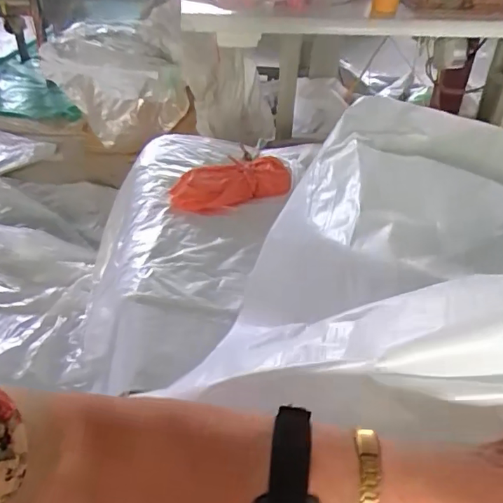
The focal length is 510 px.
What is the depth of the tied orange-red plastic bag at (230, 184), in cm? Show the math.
Edges: (169, 197), (290, 172)
Actual span ≈ 26.0 cm
Span in pixels = √((290 - 169)² + (197 - 172)²) = 124 px
Distance = focal length · actual span / span in pixels = 510 · 26.0 / 124 = 106.9 cm
